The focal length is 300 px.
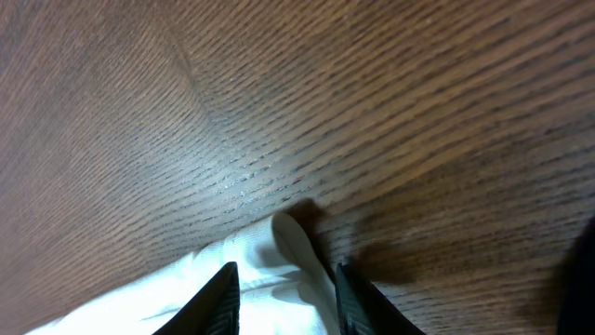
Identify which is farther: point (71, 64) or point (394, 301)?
point (71, 64)

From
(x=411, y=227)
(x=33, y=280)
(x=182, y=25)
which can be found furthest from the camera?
(x=33, y=280)

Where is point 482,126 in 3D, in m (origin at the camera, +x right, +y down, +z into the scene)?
(0.048, -0.010, 0.077)

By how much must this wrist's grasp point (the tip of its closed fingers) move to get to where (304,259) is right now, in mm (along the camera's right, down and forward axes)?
(3, -4, 5)

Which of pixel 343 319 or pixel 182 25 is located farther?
pixel 182 25

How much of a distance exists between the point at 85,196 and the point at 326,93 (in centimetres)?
14.4

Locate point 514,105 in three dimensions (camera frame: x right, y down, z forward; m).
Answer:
(0.054, -0.015, 0.073)

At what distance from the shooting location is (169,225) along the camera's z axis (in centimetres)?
13.6

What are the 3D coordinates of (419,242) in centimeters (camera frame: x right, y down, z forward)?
(3.7, 2.3, 8.9)

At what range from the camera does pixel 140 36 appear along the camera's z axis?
0.395 ft

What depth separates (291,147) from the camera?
0.101m

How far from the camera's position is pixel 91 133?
0.147 m

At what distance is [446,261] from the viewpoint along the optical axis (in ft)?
0.286

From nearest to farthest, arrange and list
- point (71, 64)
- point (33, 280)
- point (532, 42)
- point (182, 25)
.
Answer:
point (532, 42) → point (182, 25) → point (71, 64) → point (33, 280)

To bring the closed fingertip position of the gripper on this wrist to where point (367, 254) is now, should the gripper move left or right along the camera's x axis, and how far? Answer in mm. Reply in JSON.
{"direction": "right", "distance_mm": 24}

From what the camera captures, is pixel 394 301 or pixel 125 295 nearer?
pixel 394 301

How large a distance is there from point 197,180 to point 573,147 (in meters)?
0.118

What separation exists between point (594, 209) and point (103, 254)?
202 millimetres

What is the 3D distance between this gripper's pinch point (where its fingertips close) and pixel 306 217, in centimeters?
2.0

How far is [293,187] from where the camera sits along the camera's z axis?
10.4cm

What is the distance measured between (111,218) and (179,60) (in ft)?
0.304

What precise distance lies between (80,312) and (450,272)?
0.695ft

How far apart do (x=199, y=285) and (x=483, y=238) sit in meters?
0.107

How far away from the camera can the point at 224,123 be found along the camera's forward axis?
0.111 m

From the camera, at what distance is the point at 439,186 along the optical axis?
3.30 inches

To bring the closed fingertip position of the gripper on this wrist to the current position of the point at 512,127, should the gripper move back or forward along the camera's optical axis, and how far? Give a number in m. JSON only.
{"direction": "back", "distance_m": 0.021}

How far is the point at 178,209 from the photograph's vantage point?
13.1 centimetres
